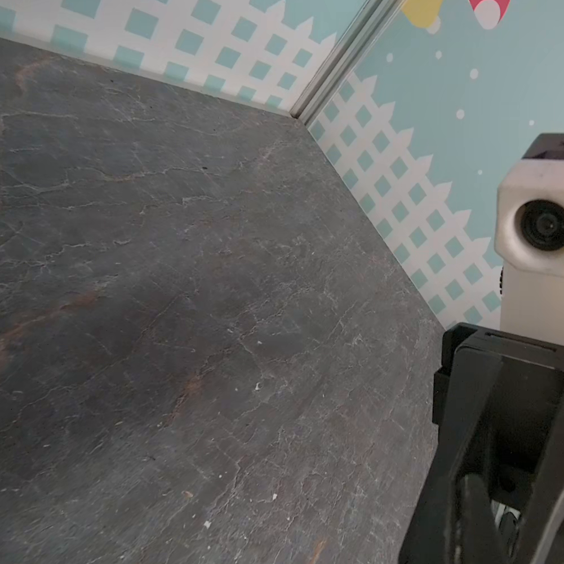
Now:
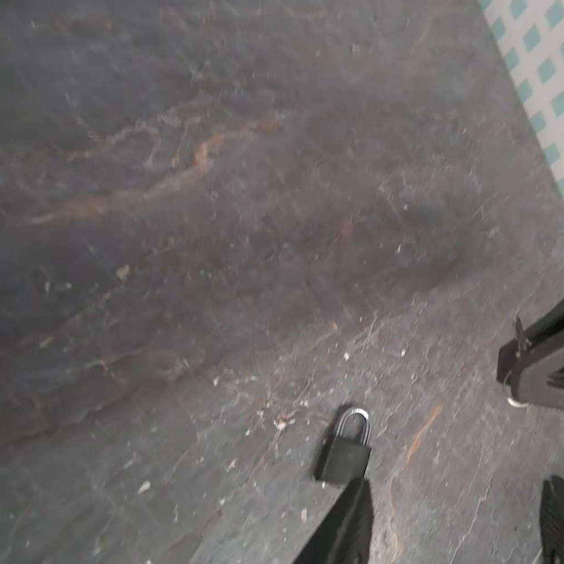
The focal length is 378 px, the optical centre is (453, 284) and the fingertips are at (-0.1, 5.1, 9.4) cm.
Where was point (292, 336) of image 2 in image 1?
[136, 525]
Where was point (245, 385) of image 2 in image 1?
out of view
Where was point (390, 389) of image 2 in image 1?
[264, 541]
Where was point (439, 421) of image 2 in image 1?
[324, 556]
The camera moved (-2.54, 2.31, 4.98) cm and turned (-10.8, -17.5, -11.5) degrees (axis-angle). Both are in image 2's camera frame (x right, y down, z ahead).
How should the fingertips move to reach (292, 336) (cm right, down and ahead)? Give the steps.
In image 1: (136, 525)
Lens distortion: small, but non-square pixels can throw off triangulation
Depth by eye ≈ 27.3 cm
Right of the camera ≈ -11.7 cm
Down from the camera ≈ 3.5 cm
From the fingertips = (right, down, depth) - fingertips = (-11.7, 3.5, 27.3) - (-0.1, 5.1, 9.4) = (-11.6, -1.6, 17.9) cm
Between the fingers? no
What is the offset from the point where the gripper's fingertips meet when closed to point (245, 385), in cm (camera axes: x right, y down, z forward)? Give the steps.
In image 1: out of view, so can't triangulate
Depth by eye ≈ 24.4 cm
Right of the camera ≈ -13.5 cm
Down from the camera ≈ 6.1 cm
From the fingertips = (right, down, depth) - fingertips = (-13.5, 6.1, 24.4) - (-0.1, 5.1, 9.4) = (-13.4, 1.0, 15.0) cm
Between the fingers? no
